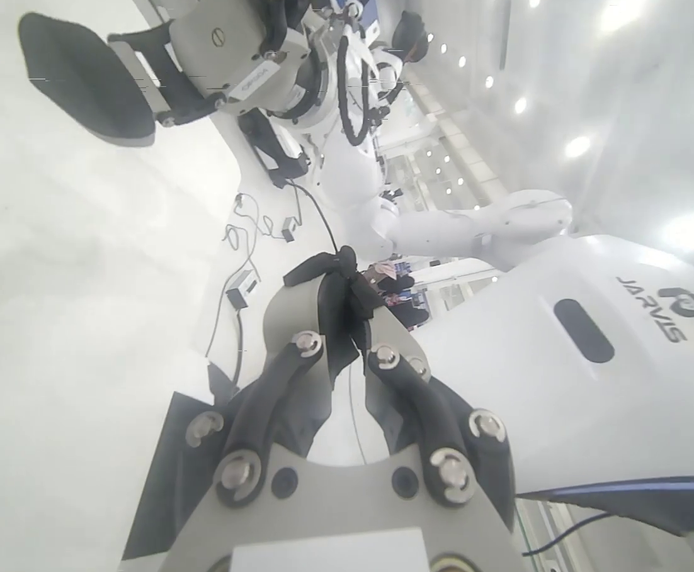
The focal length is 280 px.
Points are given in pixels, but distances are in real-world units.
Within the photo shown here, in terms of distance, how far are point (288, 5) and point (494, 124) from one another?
6.746 meters

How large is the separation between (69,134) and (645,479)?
0.656 meters

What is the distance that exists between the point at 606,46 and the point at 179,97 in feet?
17.296

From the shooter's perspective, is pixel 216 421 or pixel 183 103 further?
pixel 183 103

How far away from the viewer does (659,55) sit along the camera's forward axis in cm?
286.9

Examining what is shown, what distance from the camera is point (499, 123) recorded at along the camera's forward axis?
5322 millimetres

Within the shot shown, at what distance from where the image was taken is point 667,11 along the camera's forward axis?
8.856 ft

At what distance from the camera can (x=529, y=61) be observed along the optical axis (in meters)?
4.301

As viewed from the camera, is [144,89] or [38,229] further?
[38,229]

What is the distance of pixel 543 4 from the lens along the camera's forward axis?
3773mm

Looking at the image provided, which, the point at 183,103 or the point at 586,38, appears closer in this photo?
the point at 183,103

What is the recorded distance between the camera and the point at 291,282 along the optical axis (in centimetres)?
11.8

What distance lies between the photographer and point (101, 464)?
0.277m

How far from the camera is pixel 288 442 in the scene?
0.249 ft

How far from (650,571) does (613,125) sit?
213.17 inches

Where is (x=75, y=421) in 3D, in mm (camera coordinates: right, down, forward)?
(-249, 125, 266)

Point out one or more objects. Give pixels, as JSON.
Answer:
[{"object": "black zip tie", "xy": [342, 263]}]

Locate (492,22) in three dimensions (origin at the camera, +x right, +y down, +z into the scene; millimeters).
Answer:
(2459, -4425, 4609)
